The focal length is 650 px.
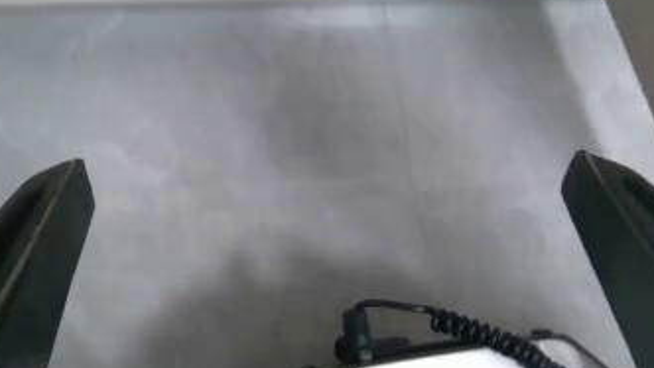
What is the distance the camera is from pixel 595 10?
38.33 inches

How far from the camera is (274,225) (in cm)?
78.7

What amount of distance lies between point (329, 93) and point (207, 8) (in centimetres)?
19.0

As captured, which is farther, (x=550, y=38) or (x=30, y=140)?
(x=550, y=38)

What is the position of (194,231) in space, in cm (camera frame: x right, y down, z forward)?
(-16.1, 5.7, 76.0)

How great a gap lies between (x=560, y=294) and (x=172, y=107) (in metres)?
0.563

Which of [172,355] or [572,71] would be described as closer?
[172,355]

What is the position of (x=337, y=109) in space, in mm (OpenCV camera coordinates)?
(13, -97, 839)

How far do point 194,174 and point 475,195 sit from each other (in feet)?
1.222

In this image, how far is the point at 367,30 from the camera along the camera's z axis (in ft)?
2.860

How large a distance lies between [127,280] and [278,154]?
0.788ft

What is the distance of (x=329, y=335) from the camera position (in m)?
0.774

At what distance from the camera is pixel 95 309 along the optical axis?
71.6cm

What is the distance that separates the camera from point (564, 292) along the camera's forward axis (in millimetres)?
870

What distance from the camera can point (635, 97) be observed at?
957 mm

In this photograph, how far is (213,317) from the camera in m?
0.749

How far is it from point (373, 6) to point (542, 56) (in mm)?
256

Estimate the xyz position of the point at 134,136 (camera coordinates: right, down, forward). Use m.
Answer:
(-0.232, -0.057, 0.760)

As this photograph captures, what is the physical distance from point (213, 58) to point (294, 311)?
333mm

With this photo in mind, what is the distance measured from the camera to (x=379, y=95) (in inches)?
33.76
